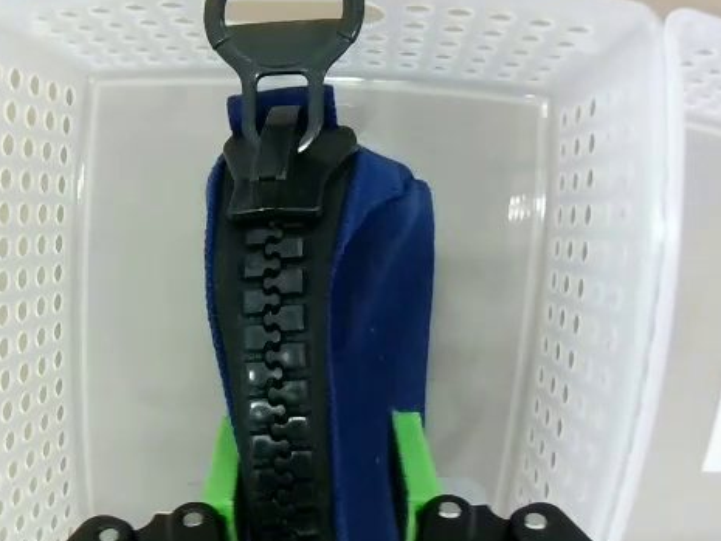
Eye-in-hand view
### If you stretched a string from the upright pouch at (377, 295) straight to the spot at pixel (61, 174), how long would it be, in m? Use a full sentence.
A string stretched from the upright pouch at (377, 295) to the spot at pixel (61, 174) would measure 0.137 meters.

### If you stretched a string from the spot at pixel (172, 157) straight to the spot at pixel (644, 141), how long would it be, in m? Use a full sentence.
The vector from the spot at pixel (172, 157) to the spot at pixel (644, 141) has a length of 0.169 meters.

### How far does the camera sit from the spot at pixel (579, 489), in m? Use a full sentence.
The spot at pixel (579, 489) has a depth from the camera of 0.164 meters.

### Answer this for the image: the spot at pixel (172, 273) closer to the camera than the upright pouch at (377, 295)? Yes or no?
No

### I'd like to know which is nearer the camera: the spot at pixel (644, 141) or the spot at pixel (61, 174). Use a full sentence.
Between the spot at pixel (644, 141) and the spot at pixel (61, 174), the lens is nearest to the spot at pixel (644, 141).

